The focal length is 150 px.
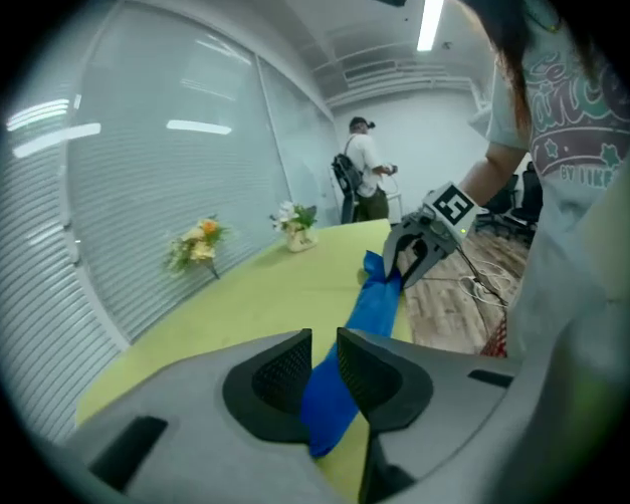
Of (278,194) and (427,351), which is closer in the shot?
(427,351)

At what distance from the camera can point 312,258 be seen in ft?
1.532

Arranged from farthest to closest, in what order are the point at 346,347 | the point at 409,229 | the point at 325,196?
the point at 325,196 > the point at 409,229 > the point at 346,347

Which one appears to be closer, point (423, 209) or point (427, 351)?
point (427, 351)

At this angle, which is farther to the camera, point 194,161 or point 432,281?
point 432,281

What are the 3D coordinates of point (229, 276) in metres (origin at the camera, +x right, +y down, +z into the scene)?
(-0.316, 0.090, 0.519)

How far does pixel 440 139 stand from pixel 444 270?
8.059 ft

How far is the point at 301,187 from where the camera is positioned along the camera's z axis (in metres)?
1.175

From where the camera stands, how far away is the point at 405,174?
2.280 metres

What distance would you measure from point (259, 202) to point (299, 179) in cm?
53.9

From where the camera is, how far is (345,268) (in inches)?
13.99

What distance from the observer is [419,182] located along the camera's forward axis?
2231mm

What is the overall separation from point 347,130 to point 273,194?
262.5 centimetres

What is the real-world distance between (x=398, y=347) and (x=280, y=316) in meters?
0.227

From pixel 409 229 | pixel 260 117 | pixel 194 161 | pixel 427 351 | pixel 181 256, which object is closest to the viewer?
pixel 427 351

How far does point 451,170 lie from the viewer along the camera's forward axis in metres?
1.933

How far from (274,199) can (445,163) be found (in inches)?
119.74

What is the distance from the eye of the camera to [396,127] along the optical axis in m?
2.051

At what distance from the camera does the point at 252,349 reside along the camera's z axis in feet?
0.246

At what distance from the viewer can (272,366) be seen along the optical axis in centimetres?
6.6

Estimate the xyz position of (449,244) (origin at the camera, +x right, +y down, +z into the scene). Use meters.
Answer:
(0.226, -0.013, 0.203)

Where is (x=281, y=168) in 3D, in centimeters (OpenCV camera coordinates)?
(-22.8, -56.8, 94.5)

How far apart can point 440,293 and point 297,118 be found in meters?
2.054
